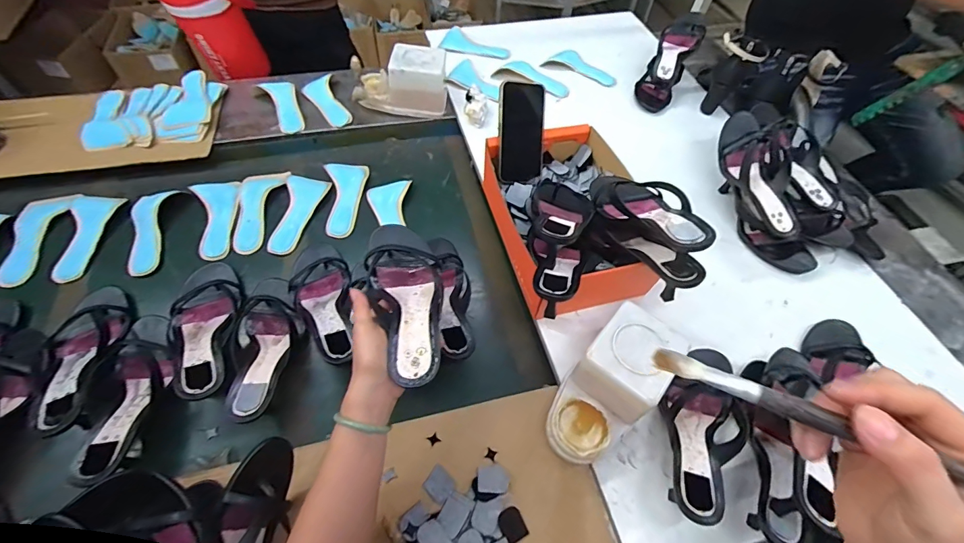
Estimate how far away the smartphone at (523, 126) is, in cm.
68.7
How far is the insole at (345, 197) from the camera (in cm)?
77.5
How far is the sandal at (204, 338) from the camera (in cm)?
59.6
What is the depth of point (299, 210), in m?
0.747
